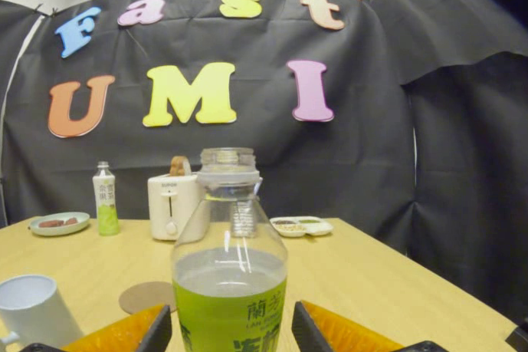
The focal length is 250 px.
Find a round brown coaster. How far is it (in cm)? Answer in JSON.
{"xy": [145, 294], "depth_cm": 31.4}
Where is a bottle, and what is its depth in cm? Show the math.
Position in the image: (230, 252)
Edge pixels: (173, 277), (286, 277)
Apparent span = 286 - 173 = 113 px
Actual span ~ 5.1 cm
Depth = focal length * actual span / apparent span = 250 * 5.1 / 113 = 11.3 cm
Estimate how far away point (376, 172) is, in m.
0.782
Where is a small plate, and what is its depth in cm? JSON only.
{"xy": [53, 231], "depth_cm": 57.3}
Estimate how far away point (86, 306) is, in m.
0.260
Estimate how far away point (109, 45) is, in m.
0.746
